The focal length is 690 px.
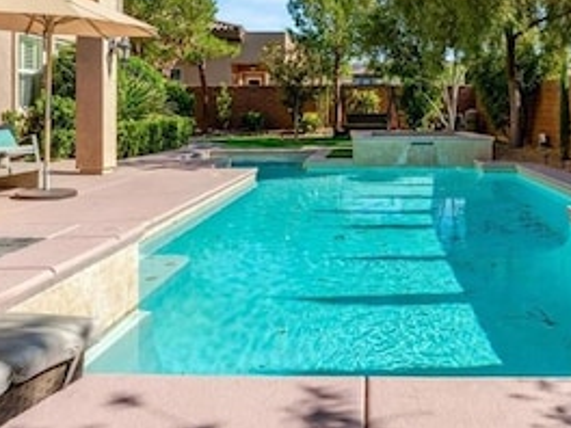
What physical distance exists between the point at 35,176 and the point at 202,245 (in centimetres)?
345

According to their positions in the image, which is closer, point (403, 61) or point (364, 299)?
point (364, 299)

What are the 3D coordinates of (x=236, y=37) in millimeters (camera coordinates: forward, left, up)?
(39708, 2761, 10212)

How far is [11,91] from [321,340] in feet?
37.4

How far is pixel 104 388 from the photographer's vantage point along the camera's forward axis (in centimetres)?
422

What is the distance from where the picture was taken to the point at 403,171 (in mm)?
18665

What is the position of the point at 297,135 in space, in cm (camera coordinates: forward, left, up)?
(2969, -56, 342)

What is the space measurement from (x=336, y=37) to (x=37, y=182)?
64.8ft

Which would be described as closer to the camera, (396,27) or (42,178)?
(42,178)

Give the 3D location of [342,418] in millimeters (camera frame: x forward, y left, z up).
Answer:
(3696, -308, -1017)

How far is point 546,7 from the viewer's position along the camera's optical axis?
18.3 m

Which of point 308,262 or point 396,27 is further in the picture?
point 396,27

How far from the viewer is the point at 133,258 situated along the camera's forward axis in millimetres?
7415

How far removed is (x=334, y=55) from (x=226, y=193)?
18.3 meters

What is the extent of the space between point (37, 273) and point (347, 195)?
9825 millimetres

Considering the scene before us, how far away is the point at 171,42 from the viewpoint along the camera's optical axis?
29134mm

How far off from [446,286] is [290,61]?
77.8 ft

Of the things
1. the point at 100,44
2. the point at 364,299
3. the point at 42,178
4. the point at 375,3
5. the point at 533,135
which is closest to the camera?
the point at 364,299

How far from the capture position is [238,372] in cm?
595

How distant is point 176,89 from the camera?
2540 cm

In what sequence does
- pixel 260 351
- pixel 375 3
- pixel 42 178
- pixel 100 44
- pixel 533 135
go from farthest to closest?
pixel 375 3, pixel 533 135, pixel 100 44, pixel 42 178, pixel 260 351

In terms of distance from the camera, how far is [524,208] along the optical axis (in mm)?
12834

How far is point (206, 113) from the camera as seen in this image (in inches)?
1279
